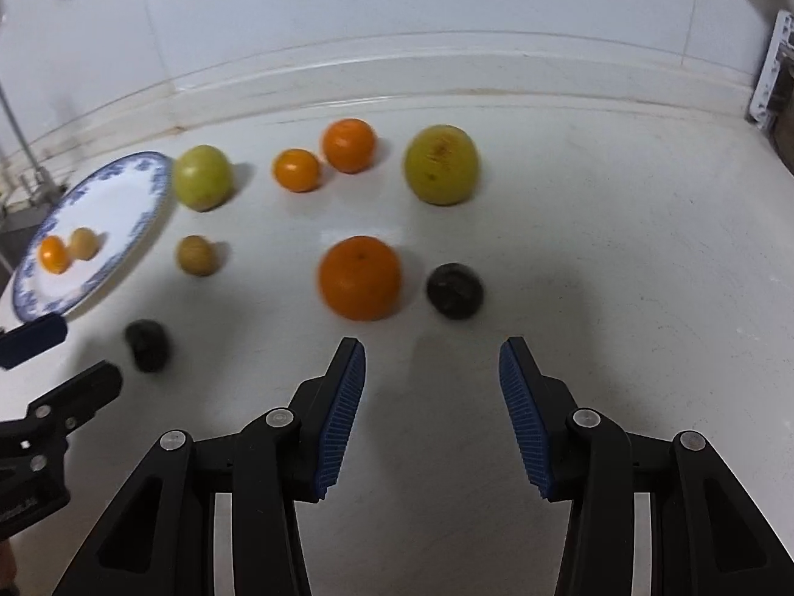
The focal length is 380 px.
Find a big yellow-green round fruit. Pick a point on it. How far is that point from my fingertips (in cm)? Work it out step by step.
Where the fingertips would meet: pixel (434, 348), depth ≈ 12.9 cm
Big yellow-green round fruit: pixel (442, 166), depth ≈ 20.9 cm
Forward = object depth - fingertip depth = 20.9 - 12.9 = 8.0 cm
Right of the fingertips ≈ 0.5 cm
Down from the fingertips ≈ -8.1 cm
Total distance = √(forward² + right² + down²) = √(8.0² + 0.5² + (-8.1)²) = 11.4 cm
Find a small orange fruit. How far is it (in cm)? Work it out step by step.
Pixel: (360, 276)
Opposite edges: (317, 278), (401, 278)
Apparent span = 401 - 317 = 84 px
True span ≈ 4.0 cm
Depth = focal length · true span / apparent span = 380 · 4.0 / 84 = 18.1 cm
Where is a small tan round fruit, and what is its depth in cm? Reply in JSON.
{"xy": [195, 254], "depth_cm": 19.4}
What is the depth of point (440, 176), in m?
0.211
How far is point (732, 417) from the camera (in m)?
0.129
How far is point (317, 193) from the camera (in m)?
0.253
